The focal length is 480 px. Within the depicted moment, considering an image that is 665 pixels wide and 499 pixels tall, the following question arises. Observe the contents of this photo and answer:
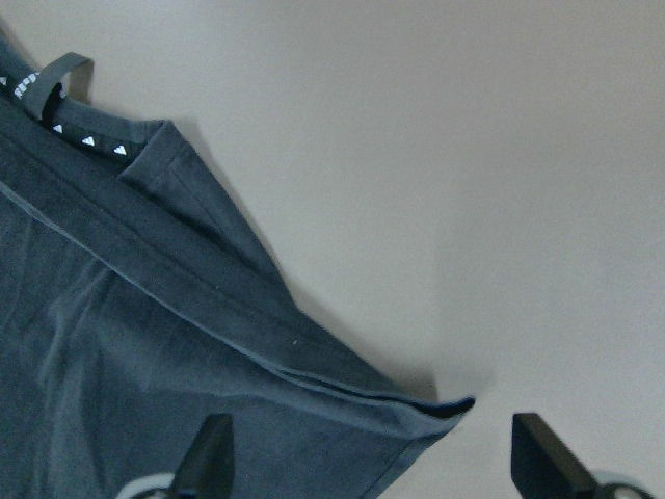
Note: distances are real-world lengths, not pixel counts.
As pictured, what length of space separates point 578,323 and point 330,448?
145 mm

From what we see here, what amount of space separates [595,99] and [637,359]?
0.14m

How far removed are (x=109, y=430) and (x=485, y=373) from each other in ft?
0.70

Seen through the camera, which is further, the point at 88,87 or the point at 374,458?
the point at 88,87

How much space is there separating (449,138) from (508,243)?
0.218 ft

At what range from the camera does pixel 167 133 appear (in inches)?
11.43

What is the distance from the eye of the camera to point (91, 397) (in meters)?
0.28

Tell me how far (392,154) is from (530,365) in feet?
0.44

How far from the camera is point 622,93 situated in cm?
25.7

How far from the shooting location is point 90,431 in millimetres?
275

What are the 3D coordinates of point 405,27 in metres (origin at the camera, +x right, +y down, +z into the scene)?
(0.042, -0.129, 0.282)

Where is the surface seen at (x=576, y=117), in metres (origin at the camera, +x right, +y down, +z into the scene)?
(0.131, -0.070, 0.259)

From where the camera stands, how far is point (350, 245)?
27.0 centimetres

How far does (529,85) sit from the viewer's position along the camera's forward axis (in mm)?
265

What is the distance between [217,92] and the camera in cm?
29.3

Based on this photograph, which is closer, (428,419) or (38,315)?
(428,419)

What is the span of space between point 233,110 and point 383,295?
14.2 centimetres

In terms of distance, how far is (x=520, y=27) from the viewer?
0.27m

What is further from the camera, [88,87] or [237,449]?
[88,87]

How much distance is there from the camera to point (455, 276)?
0.26m

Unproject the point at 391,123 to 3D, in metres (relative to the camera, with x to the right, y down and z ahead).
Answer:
(0.033, -0.071, 0.274)
